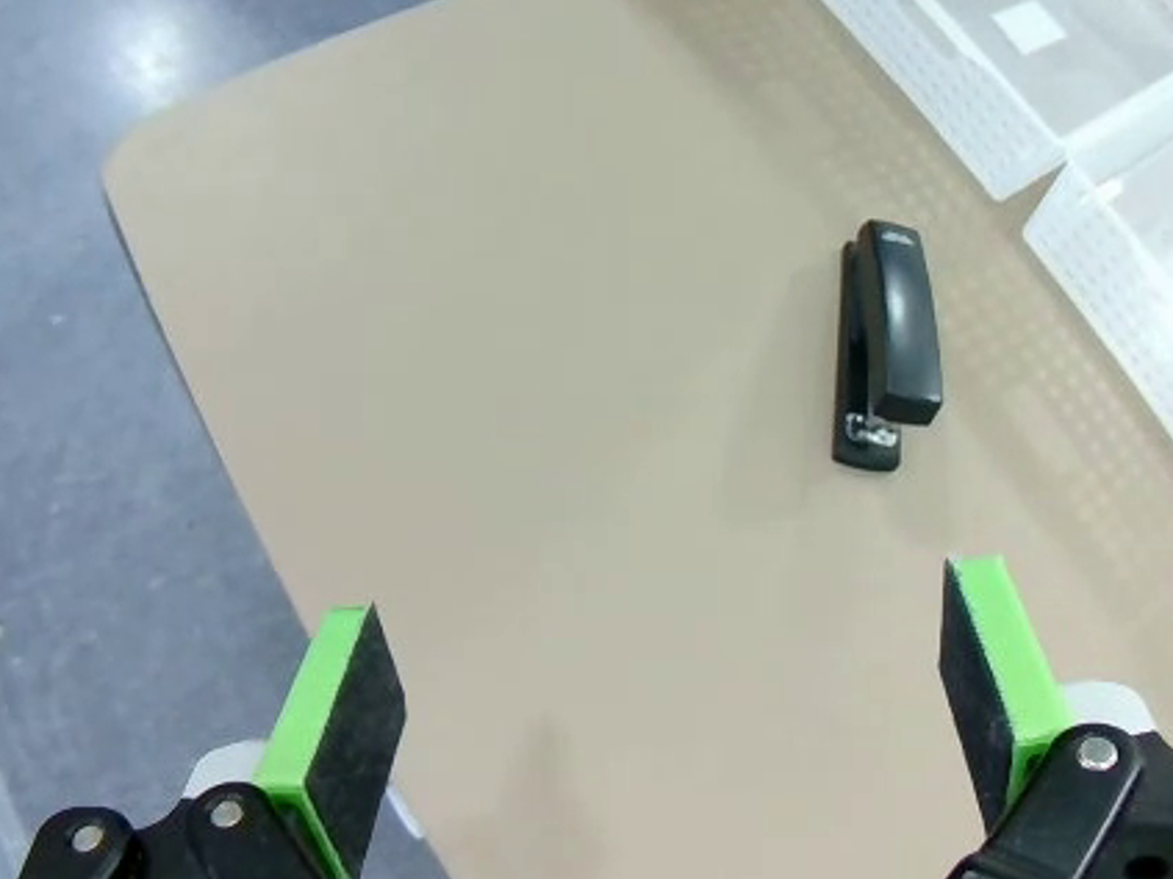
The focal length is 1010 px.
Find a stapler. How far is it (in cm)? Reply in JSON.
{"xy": [888, 347], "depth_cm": 42.6}
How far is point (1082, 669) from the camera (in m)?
0.425
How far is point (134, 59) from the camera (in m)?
1.598
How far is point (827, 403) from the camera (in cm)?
47.2
